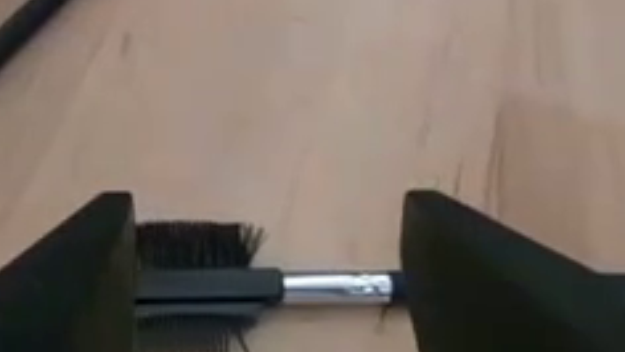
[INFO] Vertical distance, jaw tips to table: 5.0 centimeters
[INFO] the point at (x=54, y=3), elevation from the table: 0.0 centimeters
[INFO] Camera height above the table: 14.2 centimeters
